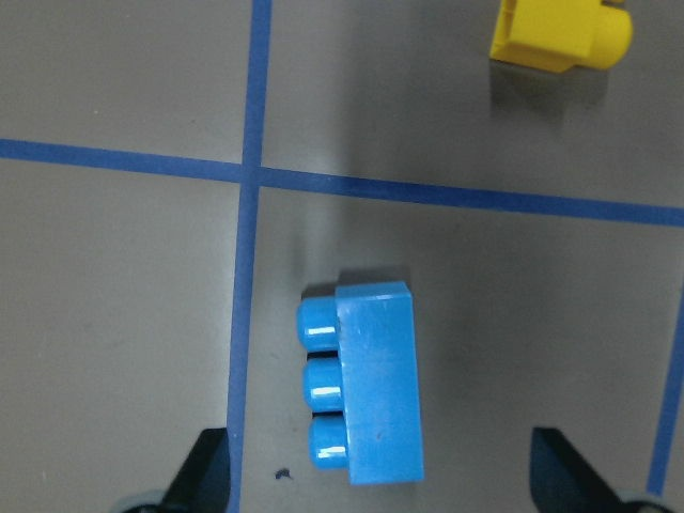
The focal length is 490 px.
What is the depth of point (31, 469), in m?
0.259
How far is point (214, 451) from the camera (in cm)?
13.0
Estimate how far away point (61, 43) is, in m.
0.233
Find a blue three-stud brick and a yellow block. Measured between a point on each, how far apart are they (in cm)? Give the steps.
Blue three-stud brick: at (369, 435), depth: about 22.4 cm
Yellow block: at (554, 36), depth: about 20.0 cm
Offset across the image: about 18.6 cm
Depth offset = 22.4 - 20.0 = 2.4 cm
Distance = sqrt(offset across the image^2 + depth offset^2) = sqrt(18.6^2 + 2.4^2) = 18.8 cm
